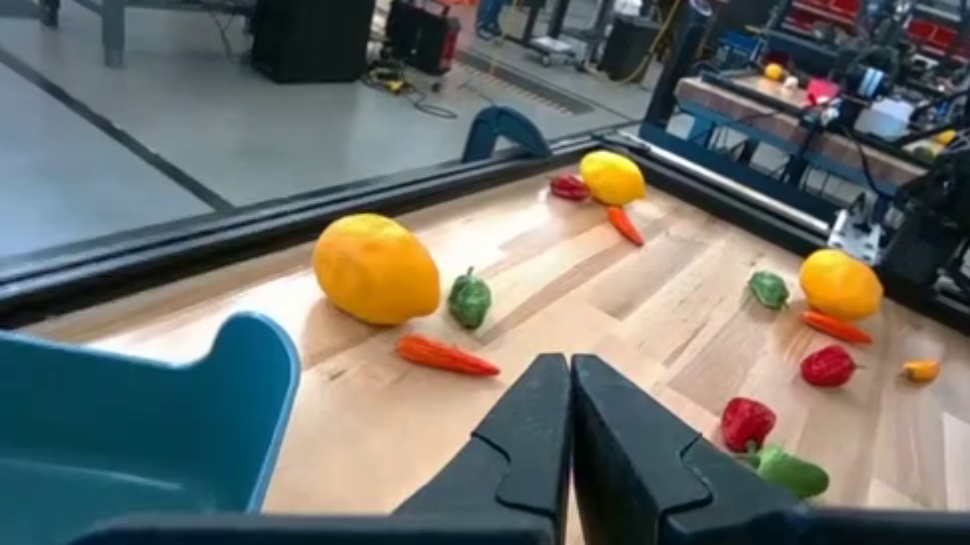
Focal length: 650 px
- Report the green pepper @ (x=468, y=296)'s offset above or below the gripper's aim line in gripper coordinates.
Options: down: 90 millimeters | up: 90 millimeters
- down: 90 millimeters
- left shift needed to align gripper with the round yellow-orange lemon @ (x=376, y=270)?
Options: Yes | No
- Yes
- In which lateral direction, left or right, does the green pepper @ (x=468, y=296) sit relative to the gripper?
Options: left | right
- left
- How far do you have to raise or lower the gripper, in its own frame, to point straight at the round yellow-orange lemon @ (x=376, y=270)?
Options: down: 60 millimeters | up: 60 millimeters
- down: 60 millimeters
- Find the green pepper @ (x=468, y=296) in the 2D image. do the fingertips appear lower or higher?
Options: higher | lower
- lower
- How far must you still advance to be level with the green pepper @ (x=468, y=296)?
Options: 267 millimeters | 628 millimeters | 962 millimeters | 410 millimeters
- 267 millimeters
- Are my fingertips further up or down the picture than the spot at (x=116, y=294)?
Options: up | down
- down
